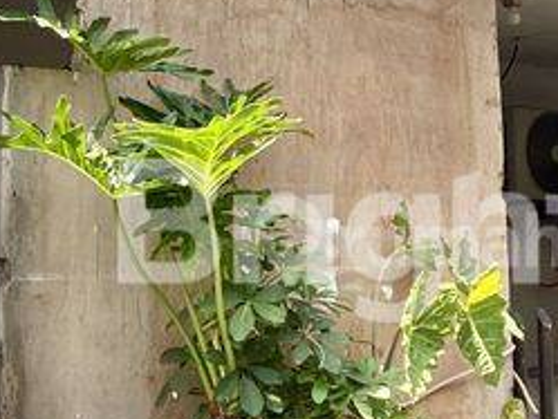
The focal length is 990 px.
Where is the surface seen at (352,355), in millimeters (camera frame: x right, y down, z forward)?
(252, 493, 3347)

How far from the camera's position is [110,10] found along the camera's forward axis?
9.98 ft

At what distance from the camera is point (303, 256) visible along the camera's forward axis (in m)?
3.16

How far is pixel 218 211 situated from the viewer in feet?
9.20

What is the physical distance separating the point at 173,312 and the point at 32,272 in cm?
39

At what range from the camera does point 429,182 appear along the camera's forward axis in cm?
362

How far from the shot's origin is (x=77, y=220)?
9.58ft

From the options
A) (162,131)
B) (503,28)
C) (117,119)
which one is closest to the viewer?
(162,131)

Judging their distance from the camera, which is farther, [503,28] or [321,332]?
[503,28]

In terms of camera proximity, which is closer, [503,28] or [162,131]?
[162,131]

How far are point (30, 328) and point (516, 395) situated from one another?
1.90m

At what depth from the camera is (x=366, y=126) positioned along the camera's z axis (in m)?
3.50

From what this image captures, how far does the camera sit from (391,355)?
3273 millimetres

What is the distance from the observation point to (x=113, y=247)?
2.98 m

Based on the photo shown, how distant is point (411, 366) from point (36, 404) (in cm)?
103

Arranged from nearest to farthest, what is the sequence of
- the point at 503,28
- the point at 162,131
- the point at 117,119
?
the point at 162,131
the point at 117,119
the point at 503,28

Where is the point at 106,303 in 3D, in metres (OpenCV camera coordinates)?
(-0.48, 0.27, 2.95)

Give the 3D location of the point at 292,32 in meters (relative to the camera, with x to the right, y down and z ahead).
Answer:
(0.05, -0.59, 3.38)

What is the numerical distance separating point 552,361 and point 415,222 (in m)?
0.85

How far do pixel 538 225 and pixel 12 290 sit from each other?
554 cm

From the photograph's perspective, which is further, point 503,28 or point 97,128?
point 503,28

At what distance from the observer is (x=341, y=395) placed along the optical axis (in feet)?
8.82

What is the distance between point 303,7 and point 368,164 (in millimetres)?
575
